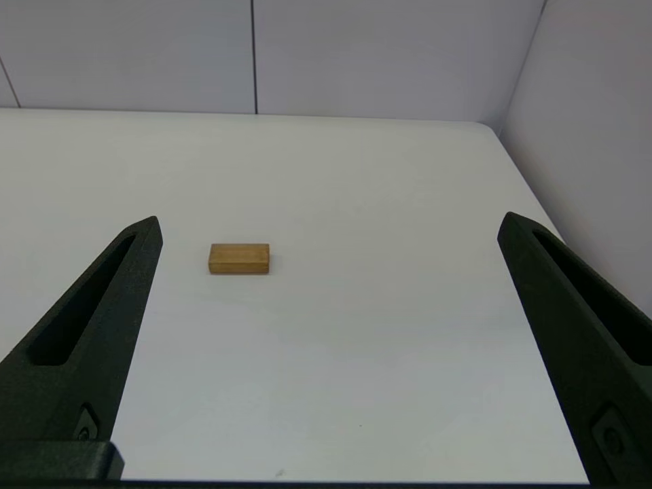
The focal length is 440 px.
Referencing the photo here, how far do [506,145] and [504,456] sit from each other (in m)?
0.477

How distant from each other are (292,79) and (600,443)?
0.588 m

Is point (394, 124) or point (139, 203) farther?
point (394, 124)

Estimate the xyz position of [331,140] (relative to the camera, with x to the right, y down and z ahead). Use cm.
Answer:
(0.5, -13.8, 58.3)

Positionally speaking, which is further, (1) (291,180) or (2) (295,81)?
(2) (295,81)

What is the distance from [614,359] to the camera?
0.079 m

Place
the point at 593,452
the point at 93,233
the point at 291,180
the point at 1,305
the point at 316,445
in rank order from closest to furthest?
the point at 593,452 < the point at 316,445 < the point at 1,305 < the point at 93,233 < the point at 291,180

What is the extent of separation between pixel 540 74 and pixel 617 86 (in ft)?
0.457

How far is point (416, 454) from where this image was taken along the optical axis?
286mm

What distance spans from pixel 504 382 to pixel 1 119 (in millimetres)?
702

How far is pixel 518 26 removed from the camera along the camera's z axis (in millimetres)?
568

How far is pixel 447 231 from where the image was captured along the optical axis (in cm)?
45.8

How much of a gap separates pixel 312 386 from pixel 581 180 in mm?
370

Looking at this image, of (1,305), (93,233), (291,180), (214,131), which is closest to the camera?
(1,305)

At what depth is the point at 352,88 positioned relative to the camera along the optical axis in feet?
2.000

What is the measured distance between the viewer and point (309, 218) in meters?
0.457

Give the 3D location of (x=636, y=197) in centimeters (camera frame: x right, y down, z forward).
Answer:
(27.5, -4.1, 41.3)

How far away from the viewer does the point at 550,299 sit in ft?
0.325

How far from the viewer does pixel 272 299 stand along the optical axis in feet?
1.220

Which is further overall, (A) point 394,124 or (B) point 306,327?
(A) point 394,124

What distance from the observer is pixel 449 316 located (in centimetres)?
37.4

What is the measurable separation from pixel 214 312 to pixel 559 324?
0.985 ft

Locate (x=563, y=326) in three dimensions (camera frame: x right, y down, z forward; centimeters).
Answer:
(4.8, 1.7, 9.4)
